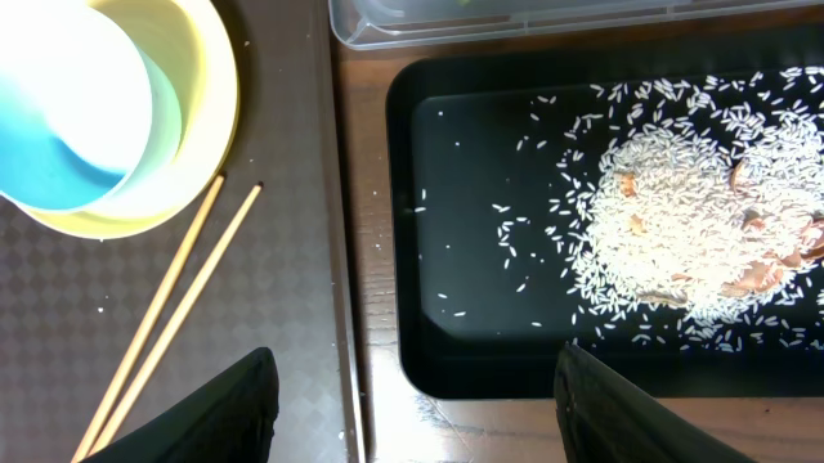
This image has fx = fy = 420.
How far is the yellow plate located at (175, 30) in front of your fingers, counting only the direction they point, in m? approximately 0.230 meters
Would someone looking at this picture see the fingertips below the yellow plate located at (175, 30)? yes
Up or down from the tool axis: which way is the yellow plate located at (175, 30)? up
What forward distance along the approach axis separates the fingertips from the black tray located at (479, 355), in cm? approximately 13.8 centimeters
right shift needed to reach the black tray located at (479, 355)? yes
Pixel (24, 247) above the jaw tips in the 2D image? yes
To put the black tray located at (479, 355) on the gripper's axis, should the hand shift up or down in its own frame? down
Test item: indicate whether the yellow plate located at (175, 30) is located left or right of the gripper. left
